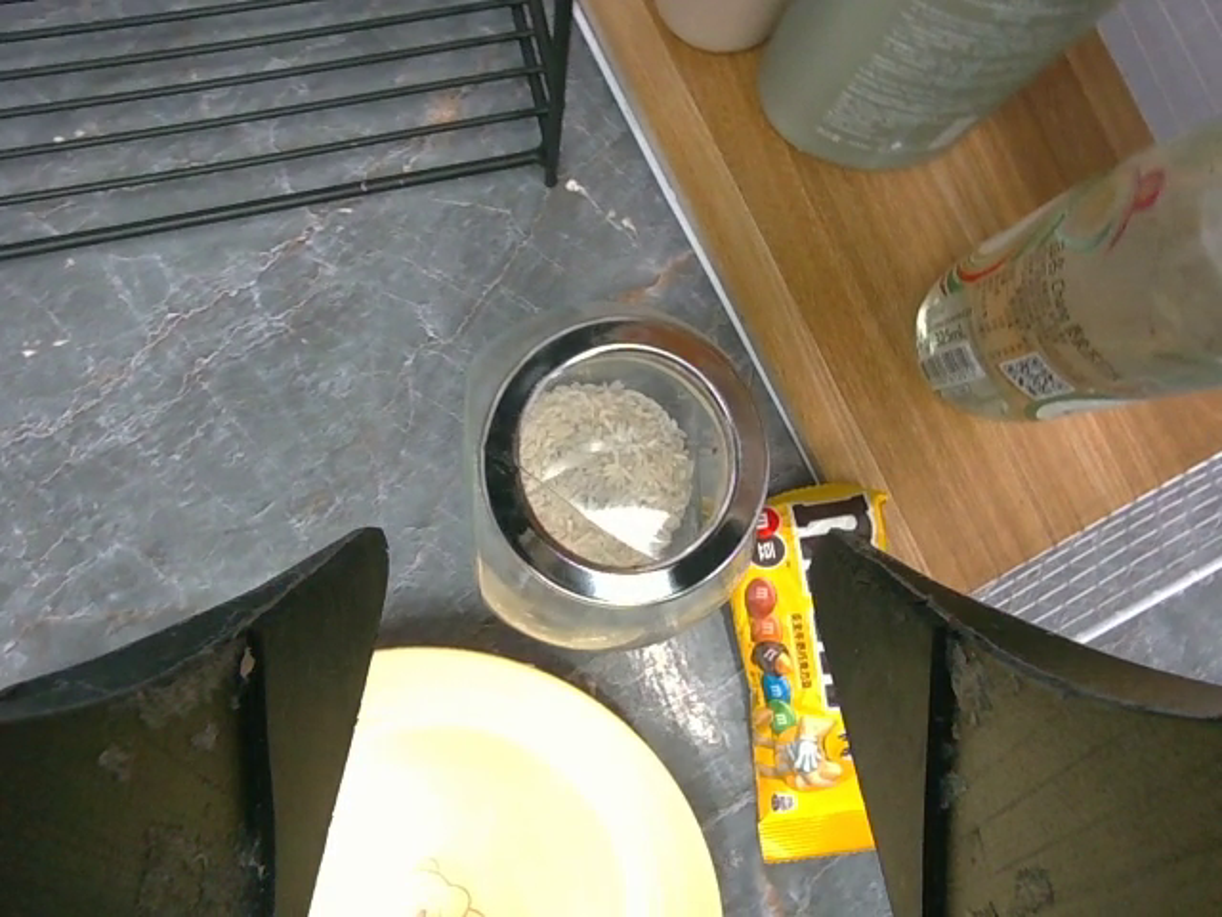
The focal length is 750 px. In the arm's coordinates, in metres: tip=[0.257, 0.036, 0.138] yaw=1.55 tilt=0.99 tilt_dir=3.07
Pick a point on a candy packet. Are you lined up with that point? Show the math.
Candy packet: at (812, 810)
Where the gripper would land if lowered straight down: (589, 550)
Gap right in the picture ≈ 0.085 m
Gap up in the picture ≈ -0.095 m
Picture right, in the arm's axes = (cos(yaw), sin(yaw)) = (cos(1.55), sin(1.55)) = (0.021, 1.000)
Picture up, in the arm's axes = (-sin(yaw), cos(yaw)) = (-1.000, 0.021)
Move = gap right × picture right + gap up × picture up = 0.085 × (0.021, 1.000) + (-0.095) × (-1.000, 0.021) = (0.097, 0.083) m
Goal = tip + move = (0.257, 0.036) + (0.097, 0.083) = (0.354, 0.119) m
Distance to move = √(0.097² + 0.083²) = 0.128 m
Lined up (within 0.02 m)? 0.128 ≥ 0.02, so no
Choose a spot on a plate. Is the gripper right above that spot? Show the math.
Plate: at (503, 797)
Where the gripper would land if lowered straight down: (589, 550)
Gap right in the picture ≈ -0.024 m
Gap up in the picture ≈ -0.086 m
Picture right, in the arm's axes = (cos(yaw), sin(yaw)) = (cos(1.55), sin(1.55)) = (0.021, 1.000)
Picture up, in the arm's axes = (-sin(yaw), cos(yaw)) = (-1.000, 0.021)
Move = gap right × picture right + gap up × picture up = -0.024 × (0.021, 1.000) + (-0.086) × (-1.000, 0.021) = (0.085, -0.026) m
Goal = tip + move = (0.257, 0.036) + (0.085, -0.026) = (0.342, 0.010) m
Distance to move = √(0.085² + (-0.026)²) = 0.089 m
Lined up (within 0.02 m)? 0.089 ≥ 0.02, so no
